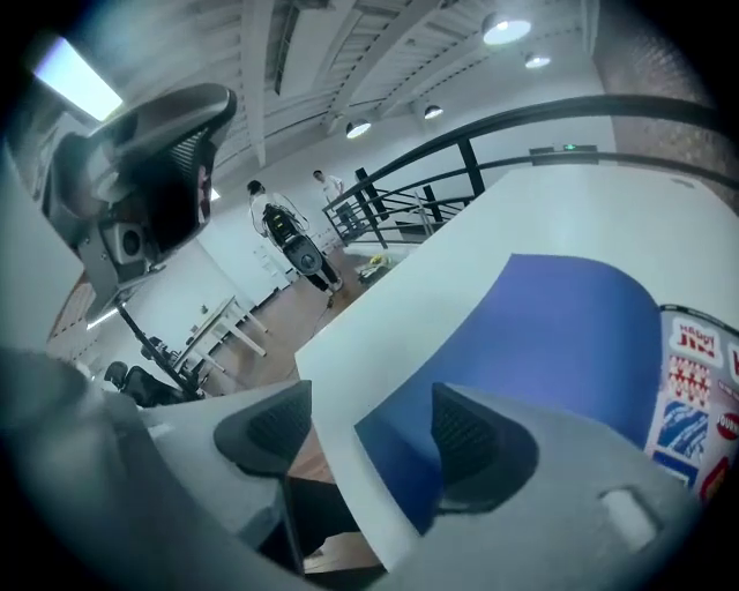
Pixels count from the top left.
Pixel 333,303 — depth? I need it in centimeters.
218.3
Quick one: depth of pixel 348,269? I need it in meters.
2.782
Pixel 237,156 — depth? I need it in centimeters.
240.9
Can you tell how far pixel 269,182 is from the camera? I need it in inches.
128.4
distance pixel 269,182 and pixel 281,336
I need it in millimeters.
3507
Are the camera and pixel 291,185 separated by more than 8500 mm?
nope
